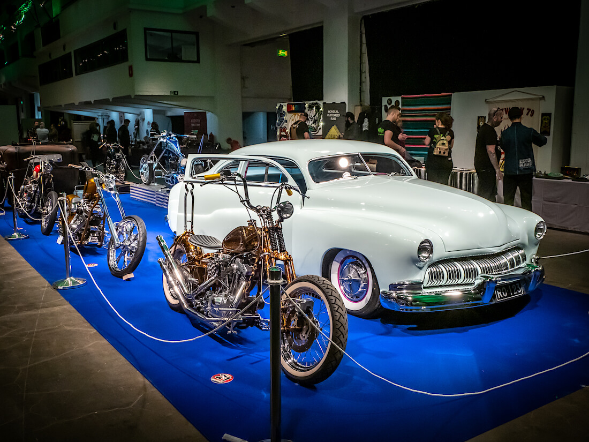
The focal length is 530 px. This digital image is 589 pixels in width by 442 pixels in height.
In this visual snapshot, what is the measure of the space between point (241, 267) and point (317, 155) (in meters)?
1.78

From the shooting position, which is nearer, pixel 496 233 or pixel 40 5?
pixel 496 233

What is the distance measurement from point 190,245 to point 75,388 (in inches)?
62.8

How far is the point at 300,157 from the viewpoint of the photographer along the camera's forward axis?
5199mm

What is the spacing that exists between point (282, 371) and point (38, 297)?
3012 millimetres

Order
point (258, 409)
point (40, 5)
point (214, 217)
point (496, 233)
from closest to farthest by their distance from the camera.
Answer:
1. point (258, 409)
2. point (496, 233)
3. point (214, 217)
4. point (40, 5)

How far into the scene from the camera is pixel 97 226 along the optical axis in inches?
275

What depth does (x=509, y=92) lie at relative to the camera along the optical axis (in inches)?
383

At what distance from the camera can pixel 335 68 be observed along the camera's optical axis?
45.0 feet

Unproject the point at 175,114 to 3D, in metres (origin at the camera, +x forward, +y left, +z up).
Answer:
(24.17, 5.44, 4.86)

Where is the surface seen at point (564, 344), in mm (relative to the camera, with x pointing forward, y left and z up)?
(4031, -2067, -947)

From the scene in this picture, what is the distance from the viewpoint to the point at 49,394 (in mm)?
3393

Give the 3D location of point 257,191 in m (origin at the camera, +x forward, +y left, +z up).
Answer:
(5.47, 0.39, 0.31)

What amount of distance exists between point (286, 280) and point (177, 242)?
5.22 feet

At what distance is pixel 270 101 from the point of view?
21.8 m

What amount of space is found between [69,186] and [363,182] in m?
6.86

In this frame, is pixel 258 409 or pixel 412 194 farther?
pixel 412 194

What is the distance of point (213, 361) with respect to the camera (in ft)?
12.5

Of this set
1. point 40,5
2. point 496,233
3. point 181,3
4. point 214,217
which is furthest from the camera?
point 40,5

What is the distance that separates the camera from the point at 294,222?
4965mm

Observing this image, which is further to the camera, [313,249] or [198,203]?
[198,203]

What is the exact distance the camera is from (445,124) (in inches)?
291

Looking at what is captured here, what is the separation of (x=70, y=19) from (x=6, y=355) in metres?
24.3
